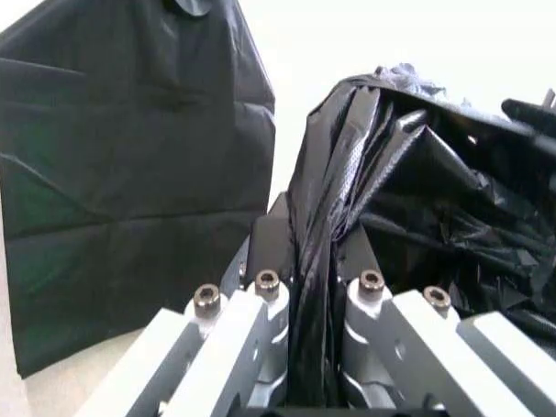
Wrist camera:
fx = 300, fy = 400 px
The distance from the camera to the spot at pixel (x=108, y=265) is 34.0 centimeters.
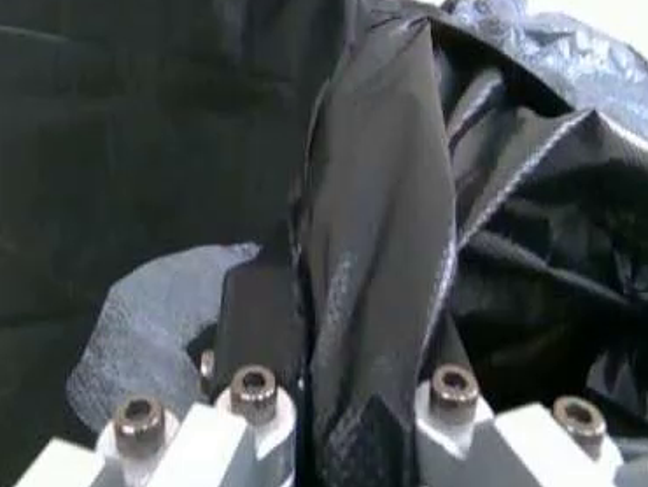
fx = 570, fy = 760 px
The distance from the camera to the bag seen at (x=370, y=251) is 11.1 centimeters.
